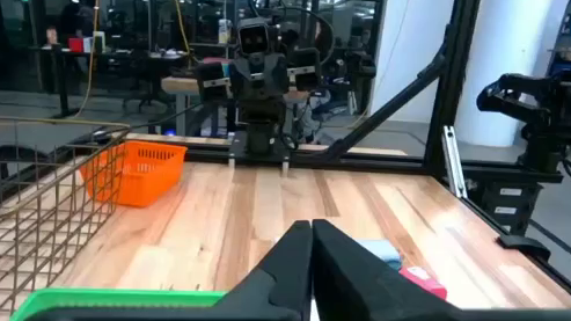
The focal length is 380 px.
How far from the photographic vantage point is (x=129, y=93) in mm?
4110

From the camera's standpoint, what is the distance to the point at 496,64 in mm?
3775

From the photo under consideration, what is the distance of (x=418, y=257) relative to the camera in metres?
0.473

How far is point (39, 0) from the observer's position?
12.605 feet

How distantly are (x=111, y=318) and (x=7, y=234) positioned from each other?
1.723 ft

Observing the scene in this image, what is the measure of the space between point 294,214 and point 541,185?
1.908ft

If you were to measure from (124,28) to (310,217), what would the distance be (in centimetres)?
402.3

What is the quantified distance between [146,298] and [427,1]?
4329 mm

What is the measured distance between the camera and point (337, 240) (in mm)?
89

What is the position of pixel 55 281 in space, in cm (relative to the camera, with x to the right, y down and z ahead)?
(-23.5, 12.3, 37.3)

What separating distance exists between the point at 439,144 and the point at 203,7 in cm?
361.1

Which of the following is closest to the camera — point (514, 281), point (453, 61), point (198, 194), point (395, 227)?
point (514, 281)

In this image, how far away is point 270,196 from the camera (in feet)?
2.045

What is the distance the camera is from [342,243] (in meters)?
0.086

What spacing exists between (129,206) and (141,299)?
293 millimetres

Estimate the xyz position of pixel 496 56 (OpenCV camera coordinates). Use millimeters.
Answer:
(2093, -1034, 3757)

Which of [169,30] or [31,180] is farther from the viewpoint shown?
[169,30]

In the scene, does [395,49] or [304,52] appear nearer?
[304,52]

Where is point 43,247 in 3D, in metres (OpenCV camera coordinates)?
(-0.283, 0.101, 0.428)

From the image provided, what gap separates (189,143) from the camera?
0.838 meters

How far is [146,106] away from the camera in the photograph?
13.741 ft

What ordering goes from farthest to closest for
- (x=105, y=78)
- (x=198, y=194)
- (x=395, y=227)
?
(x=105, y=78) → (x=198, y=194) → (x=395, y=227)

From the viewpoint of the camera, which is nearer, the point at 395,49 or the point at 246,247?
the point at 246,247
